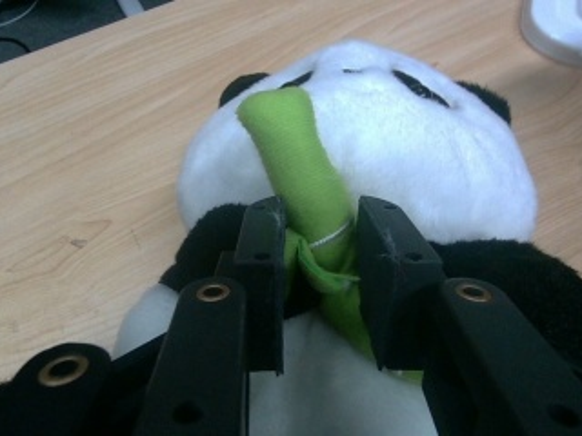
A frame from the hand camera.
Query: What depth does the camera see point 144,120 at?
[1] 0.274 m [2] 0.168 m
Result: 1
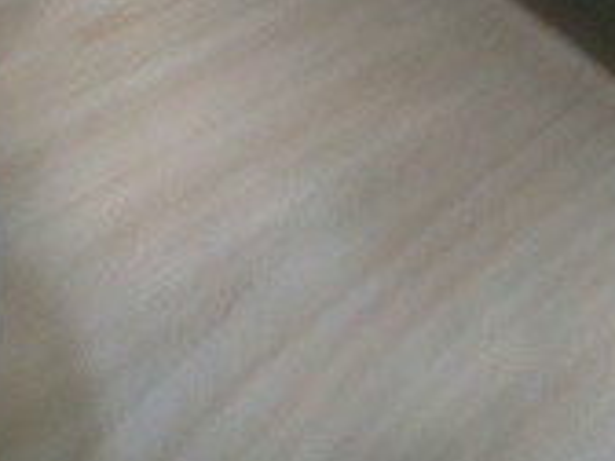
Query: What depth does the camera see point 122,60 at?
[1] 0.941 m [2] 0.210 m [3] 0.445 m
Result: 2
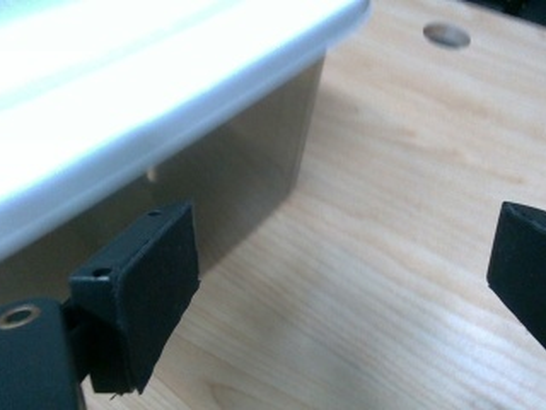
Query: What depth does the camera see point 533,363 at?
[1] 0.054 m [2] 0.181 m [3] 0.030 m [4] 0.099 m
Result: 2
